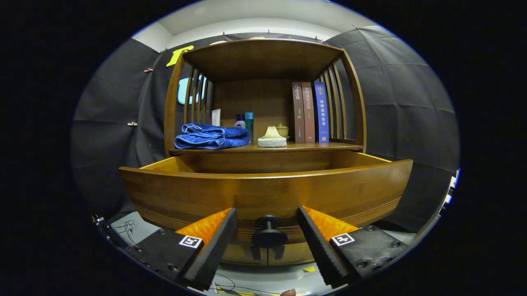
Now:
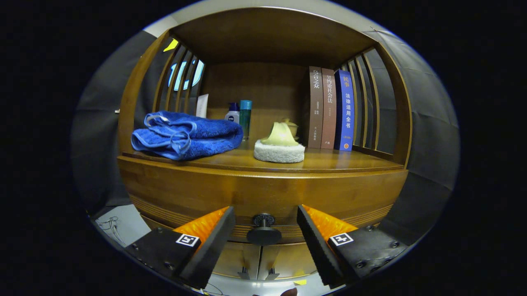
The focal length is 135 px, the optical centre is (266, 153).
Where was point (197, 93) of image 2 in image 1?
[210, 107]
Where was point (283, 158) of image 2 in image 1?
[273, 144]
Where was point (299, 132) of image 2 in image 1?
[290, 132]
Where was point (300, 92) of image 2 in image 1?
[289, 101]
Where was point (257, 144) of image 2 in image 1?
[259, 139]
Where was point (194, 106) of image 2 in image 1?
[210, 118]
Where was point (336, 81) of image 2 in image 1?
[313, 91]
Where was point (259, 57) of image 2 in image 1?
[254, 76]
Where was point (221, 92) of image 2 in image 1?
[229, 106]
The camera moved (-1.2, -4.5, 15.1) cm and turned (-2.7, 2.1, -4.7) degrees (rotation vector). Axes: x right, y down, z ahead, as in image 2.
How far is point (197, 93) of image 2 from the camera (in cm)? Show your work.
Match in image 1: (210, 107)
Lens distortion: too large to triangulate
Depth by eye ≈ 41.4 cm
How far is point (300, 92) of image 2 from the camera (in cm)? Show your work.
Match in image 1: (289, 101)
Lens distortion: too large to triangulate
Depth by eye ≈ 45.3 cm
